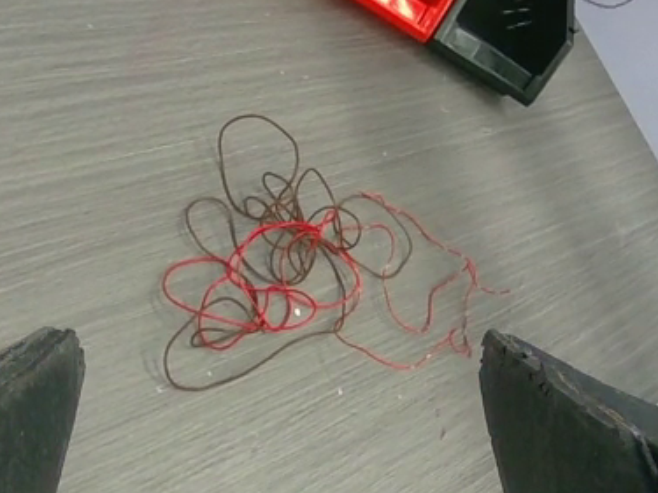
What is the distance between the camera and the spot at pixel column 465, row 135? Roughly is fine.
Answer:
25 in
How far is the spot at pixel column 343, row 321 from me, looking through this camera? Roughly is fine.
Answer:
19 in
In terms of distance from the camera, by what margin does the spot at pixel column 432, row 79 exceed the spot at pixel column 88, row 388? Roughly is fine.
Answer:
10 in
